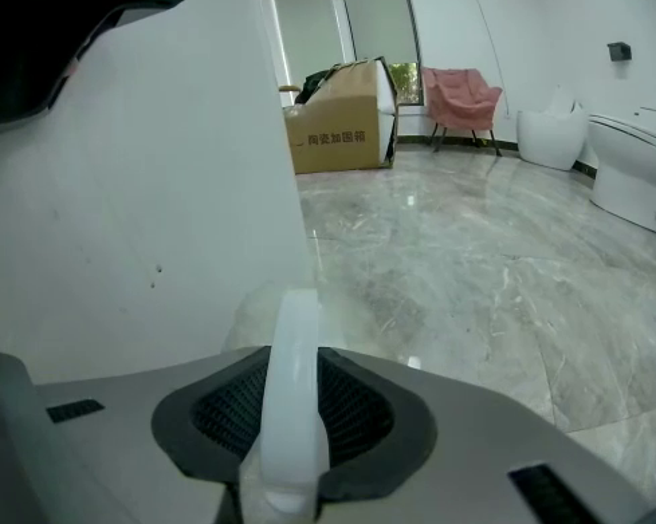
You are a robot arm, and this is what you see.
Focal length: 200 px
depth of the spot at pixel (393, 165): 1271 millimetres
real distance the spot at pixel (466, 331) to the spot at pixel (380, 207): 543 millimetres
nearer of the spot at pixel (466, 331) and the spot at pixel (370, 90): The spot at pixel (466, 331)
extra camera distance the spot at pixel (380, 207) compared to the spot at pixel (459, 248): 257 millimetres
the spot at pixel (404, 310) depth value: 365 millimetres
